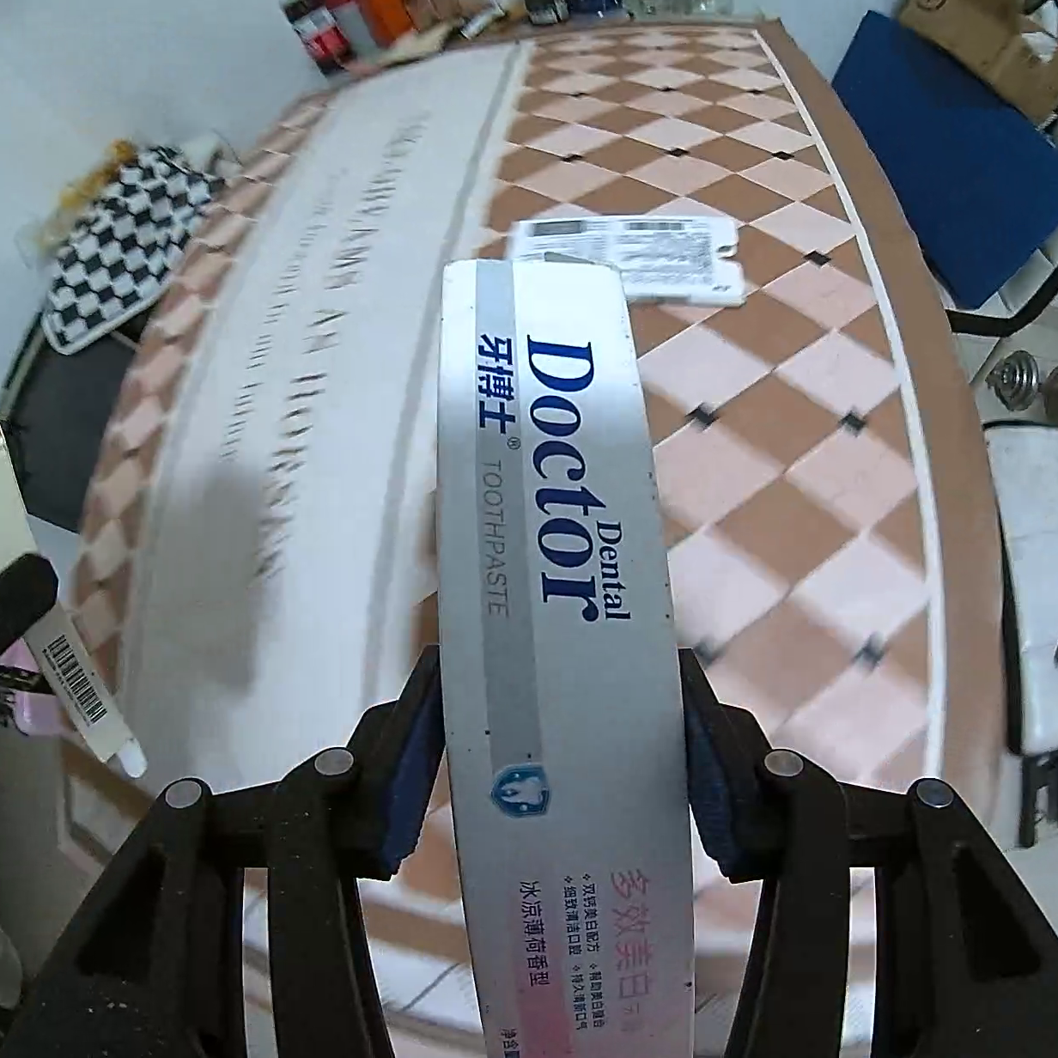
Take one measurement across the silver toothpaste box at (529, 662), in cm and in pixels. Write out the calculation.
Actual size ≈ 4.6 cm
Edges: (442, 668), (675, 653)
Size in pixels = √((675 - 442)² + (668 - 653)²) = 233 px
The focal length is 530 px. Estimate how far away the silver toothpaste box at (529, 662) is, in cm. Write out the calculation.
Distance = focal length · actual size / size in pixels = 530 · 4.6 / 233 = 10.5 cm
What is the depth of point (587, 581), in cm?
10.4
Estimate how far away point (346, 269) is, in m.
0.325
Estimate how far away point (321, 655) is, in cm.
24.8
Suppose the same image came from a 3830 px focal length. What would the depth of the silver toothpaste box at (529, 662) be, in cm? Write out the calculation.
Distance = focal length · actual size / size in pixels = 3830 · 4.6 / 233 = 75.6 cm
